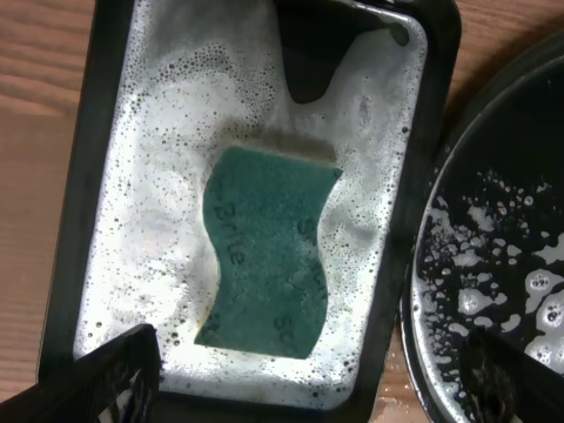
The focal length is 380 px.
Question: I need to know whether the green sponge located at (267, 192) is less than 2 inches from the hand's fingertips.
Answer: No

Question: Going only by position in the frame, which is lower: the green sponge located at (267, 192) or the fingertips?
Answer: The fingertips

